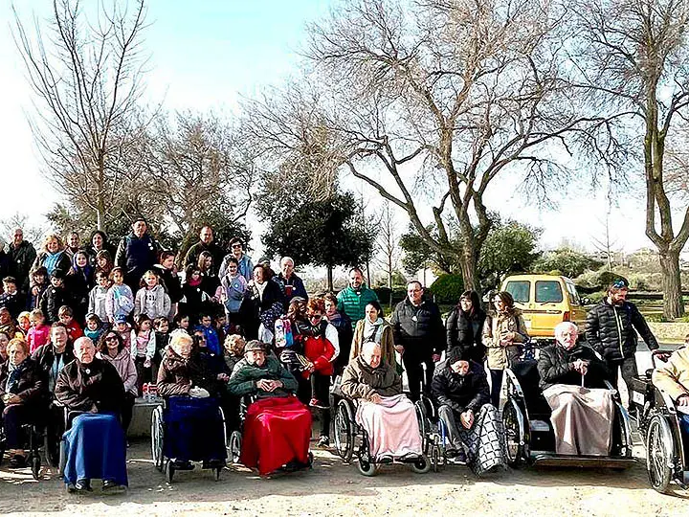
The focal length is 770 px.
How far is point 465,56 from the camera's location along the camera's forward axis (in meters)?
18.6

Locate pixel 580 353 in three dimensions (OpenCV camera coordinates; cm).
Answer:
(196, 79, 644)

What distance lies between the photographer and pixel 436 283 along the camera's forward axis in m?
25.0

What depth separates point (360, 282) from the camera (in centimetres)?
860

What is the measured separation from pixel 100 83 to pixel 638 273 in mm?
27382

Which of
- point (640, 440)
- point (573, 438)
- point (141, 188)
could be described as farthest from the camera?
point (141, 188)

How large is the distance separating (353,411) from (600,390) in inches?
78.1

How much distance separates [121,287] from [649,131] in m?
17.0

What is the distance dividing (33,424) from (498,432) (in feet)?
11.8

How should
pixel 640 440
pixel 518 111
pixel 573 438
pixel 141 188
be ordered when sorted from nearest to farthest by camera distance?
1. pixel 573 438
2. pixel 640 440
3. pixel 518 111
4. pixel 141 188

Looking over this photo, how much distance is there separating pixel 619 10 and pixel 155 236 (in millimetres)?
15816

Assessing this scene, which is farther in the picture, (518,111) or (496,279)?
(496,279)

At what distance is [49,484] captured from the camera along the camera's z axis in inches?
228

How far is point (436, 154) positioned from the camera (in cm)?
1970

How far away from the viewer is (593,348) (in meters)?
7.17

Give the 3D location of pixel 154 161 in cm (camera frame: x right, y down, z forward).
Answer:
(-655, -335, 2649)

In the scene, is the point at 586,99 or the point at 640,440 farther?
the point at 586,99

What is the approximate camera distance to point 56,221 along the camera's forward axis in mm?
29206

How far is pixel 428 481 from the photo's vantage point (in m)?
5.93

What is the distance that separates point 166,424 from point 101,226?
7.14 meters

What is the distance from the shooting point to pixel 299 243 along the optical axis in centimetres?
2626

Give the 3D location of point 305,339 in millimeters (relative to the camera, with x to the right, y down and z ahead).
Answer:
(-381, 794, 7572)
